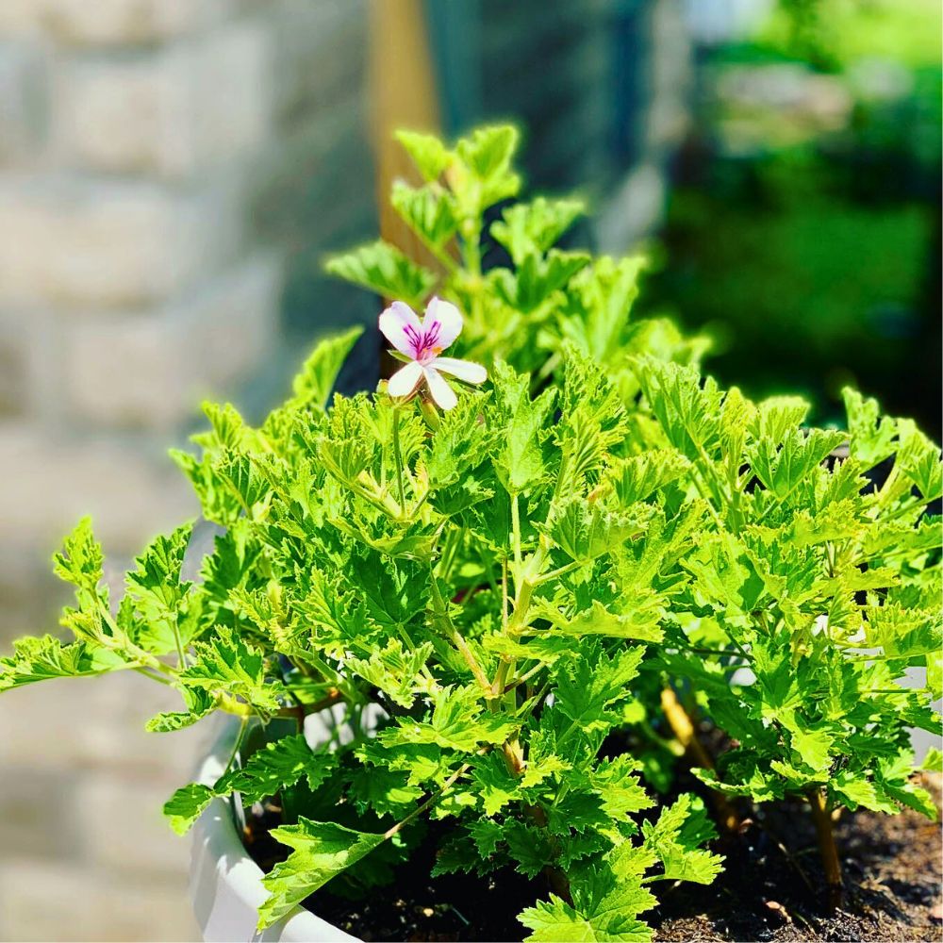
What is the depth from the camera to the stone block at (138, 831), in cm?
222.1
